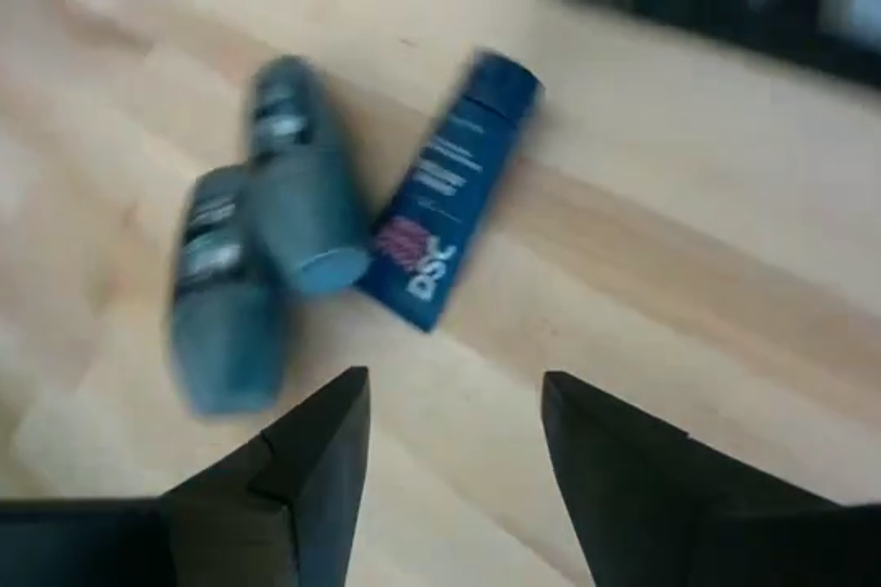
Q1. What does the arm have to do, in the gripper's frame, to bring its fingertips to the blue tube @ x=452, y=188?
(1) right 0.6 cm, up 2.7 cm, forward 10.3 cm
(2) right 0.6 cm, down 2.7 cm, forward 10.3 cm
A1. (1) right 0.6 cm, up 2.7 cm, forward 10.3 cm

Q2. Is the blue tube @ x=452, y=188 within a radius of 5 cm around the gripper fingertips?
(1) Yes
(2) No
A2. (2) No

